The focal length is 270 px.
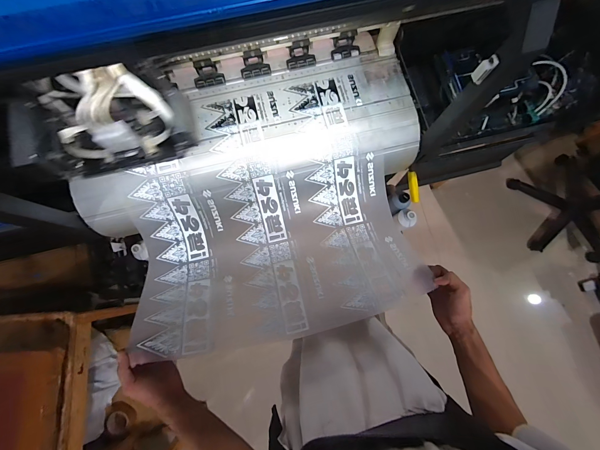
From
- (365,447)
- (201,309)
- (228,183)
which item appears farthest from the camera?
(228,183)

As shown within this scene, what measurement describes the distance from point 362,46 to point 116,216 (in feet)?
2.30

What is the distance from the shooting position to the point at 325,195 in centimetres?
67.6

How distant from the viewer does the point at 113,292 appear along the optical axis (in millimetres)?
1183

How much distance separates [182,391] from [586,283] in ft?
7.03

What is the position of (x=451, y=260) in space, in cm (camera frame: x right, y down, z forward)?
(90.4, 21.0, 163.4)

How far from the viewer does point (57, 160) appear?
53.7cm

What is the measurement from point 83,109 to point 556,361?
2.28m

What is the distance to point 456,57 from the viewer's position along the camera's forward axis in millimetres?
712

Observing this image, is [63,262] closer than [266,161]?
No

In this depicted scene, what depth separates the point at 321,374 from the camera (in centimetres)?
44.6

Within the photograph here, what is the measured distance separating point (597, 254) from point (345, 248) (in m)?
1.89

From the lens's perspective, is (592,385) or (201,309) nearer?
(201,309)

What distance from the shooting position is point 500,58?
39.9cm

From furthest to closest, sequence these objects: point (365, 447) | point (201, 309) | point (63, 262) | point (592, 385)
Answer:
point (592, 385) → point (63, 262) → point (201, 309) → point (365, 447)

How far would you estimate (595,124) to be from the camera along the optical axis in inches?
61.71

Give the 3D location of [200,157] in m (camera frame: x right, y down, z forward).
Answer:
(-0.220, -0.149, 0.603)

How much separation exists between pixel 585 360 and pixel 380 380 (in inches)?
72.64

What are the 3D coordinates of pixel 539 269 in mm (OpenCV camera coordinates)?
(1389, 256, 1584)

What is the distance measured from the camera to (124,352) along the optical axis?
48.1cm

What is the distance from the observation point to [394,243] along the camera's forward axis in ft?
2.09

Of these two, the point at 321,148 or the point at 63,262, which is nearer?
the point at 321,148

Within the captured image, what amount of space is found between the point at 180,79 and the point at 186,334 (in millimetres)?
555
